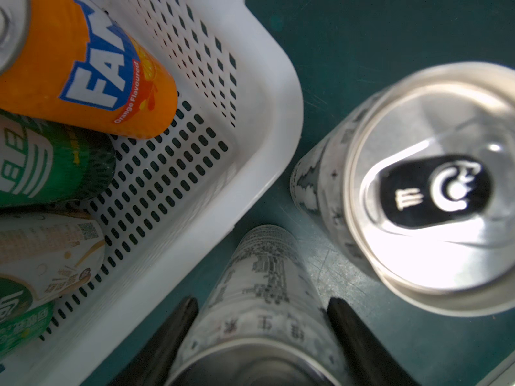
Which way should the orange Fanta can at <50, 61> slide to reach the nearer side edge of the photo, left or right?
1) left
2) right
1) left
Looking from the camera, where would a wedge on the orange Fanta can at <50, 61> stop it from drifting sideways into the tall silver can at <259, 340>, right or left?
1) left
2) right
2) right
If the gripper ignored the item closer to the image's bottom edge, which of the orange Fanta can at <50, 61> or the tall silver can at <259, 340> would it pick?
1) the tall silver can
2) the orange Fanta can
2) the orange Fanta can
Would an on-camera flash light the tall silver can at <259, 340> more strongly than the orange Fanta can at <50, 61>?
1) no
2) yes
2) yes
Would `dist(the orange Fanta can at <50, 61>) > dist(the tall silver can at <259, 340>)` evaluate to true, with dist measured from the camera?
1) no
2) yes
2) yes
